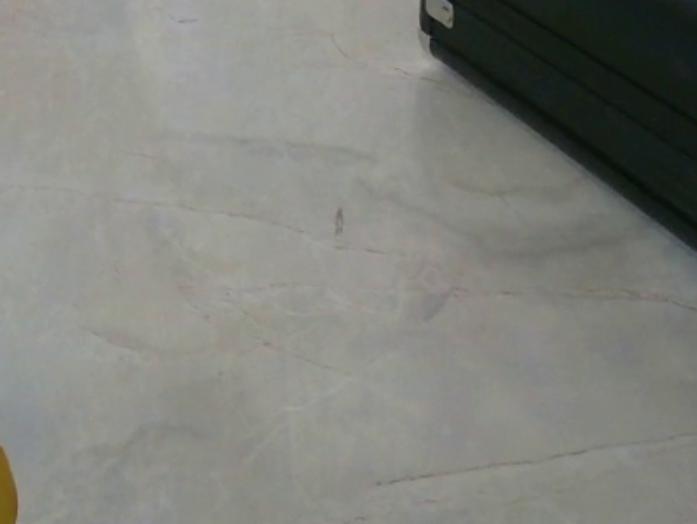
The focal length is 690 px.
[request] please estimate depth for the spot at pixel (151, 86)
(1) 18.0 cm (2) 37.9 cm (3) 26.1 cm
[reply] 3
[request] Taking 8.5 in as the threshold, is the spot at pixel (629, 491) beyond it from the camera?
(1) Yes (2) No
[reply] 2
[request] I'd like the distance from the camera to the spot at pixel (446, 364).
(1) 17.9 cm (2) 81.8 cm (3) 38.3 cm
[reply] 1
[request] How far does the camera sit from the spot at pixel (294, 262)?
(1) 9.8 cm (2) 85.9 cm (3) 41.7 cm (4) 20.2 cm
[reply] 4
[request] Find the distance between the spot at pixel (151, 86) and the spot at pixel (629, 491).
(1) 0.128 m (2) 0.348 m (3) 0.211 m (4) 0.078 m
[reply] 3
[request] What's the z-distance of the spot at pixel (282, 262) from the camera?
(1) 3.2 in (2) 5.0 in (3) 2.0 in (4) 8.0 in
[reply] 4
